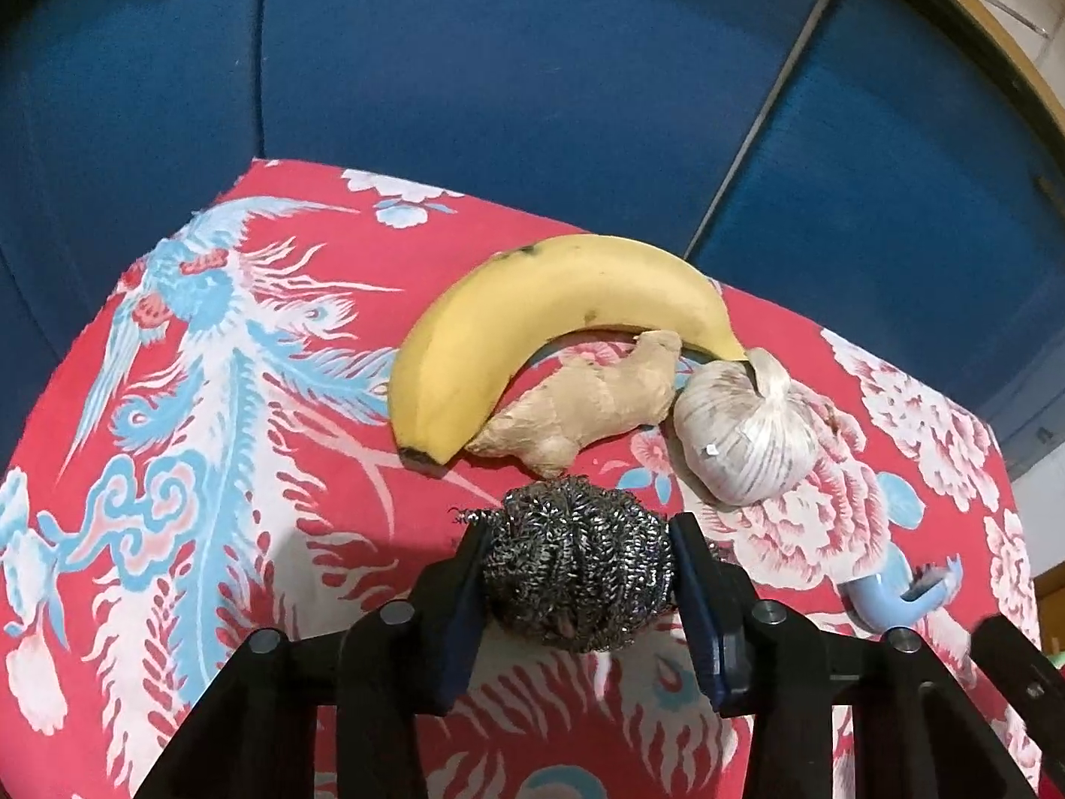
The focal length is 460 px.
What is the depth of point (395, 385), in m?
0.13
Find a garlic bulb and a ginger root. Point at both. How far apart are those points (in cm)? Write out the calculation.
Garlic bulb: pixel (742, 420), depth: about 14.2 cm
Ginger root: pixel (583, 403), depth: about 14.2 cm
Gap across the image: about 5.1 cm
Depth gap = 14.2 - 14.2 = 0.0 cm
Straight-line distance = sqrt(gap across the image^2 + depth gap^2) = sqrt(5.1^2 + 0.0^2) = 5.1 cm
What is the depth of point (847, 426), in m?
0.21
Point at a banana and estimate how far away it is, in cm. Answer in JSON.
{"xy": [550, 288], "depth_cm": 15.5}
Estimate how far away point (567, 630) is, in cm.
9.1
